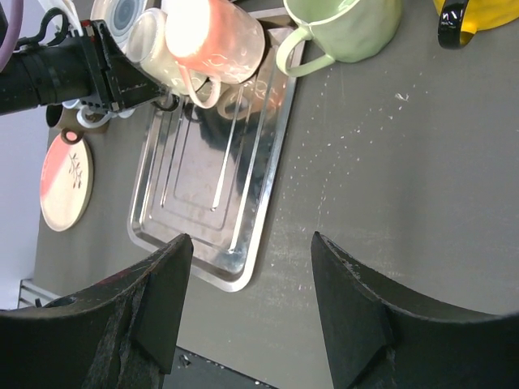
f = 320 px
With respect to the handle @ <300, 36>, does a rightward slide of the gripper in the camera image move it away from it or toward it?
Toward it
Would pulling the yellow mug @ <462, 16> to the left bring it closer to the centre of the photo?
Yes
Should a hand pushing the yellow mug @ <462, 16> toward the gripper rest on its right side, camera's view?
Yes
